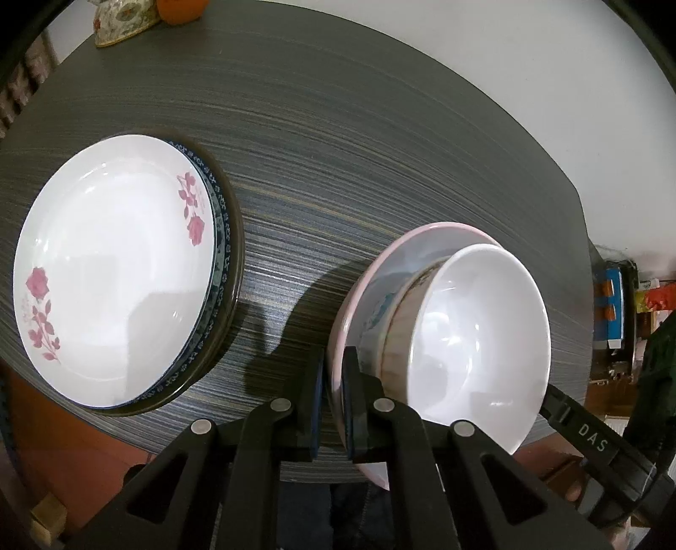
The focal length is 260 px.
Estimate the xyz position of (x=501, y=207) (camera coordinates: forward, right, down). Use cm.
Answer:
(24.7, 18.9, -9.1)

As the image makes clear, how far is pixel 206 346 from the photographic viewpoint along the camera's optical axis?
11.5 cm

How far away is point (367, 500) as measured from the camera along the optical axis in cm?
17.8

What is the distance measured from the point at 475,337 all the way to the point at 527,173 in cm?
32.4

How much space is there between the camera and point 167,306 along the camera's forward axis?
0.120 metres

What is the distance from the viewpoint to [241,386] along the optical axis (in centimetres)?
14.1

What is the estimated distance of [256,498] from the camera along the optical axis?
4.1 cm

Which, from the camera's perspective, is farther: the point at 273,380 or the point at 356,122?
the point at 356,122

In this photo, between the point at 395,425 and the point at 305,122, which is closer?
the point at 395,425

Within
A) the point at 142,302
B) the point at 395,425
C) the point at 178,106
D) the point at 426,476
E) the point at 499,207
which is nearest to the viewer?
the point at 426,476

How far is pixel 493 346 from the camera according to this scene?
0.473 ft

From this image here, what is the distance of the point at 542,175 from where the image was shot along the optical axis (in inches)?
12.57

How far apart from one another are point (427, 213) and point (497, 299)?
100 mm

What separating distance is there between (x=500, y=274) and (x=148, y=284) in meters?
0.197

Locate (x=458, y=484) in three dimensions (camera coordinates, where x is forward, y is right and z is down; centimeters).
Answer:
(5.0, 3.3, 5.4)

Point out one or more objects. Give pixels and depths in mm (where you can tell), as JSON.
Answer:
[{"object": "blue-patterned plate", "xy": [222, 254], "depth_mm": 120}, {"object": "pink-rimmed plate", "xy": [408, 250]}, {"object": "patterned bowl", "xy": [404, 315]}, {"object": "white bowl", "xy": [478, 339], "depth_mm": 150}]

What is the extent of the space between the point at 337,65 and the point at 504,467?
1.046ft

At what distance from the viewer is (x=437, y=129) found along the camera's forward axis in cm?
22.7
